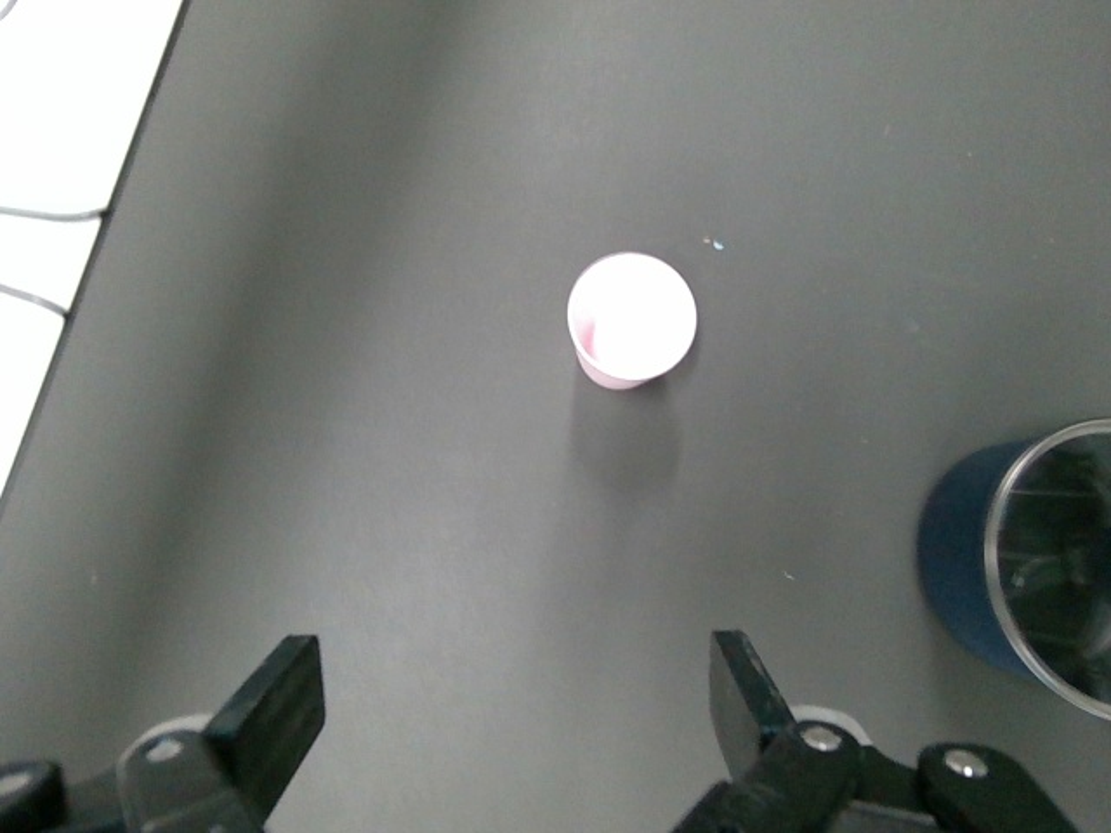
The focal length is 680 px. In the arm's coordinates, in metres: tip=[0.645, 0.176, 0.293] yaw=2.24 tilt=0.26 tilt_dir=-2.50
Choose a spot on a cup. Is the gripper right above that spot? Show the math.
Cup: pixel (632, 316)
Where the gripper would land: (545, 589)
Error right in the image ≈ 0.059 m
Error up in the image ≈ 0.173 m
Image right, in the arm's axes = (cos(yaw), sin(yaw)) = (cos(2.24), sin(2.24)) = (-0.620, 0.784)
Image up, in the arm's axes = (-sin(yaw), cos(yaw)) = (-0.784, -0.620)
Move = error right * image right + error up * image up = 0.059 * (-0.620, 0.784) + 0.173 * (-0.784, -0.620) = (-0.172, -0.061) m
Target = tip + move = (0.645, 0.176) + (-0.172, -0.061) = (0.473, 0.115) m
Length of the move = sqrt((-0.172)^2 + (-0.061)^2) = 0.182 m
Lined up (within 0.02 m)? 0.182 >= 0.02, so no
